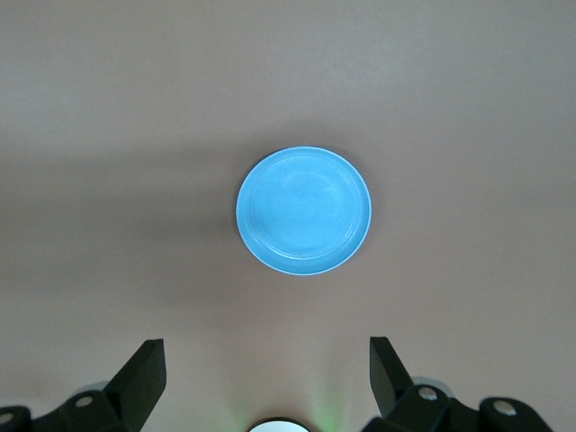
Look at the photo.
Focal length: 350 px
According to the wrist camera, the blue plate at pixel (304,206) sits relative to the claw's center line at 3.4 cm up.
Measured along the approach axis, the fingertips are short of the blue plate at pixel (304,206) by 36.3 cm.
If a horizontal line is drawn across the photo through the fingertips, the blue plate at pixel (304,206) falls above it.
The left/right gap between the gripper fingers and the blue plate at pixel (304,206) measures 3.6 cm right.
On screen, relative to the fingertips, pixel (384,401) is lower.
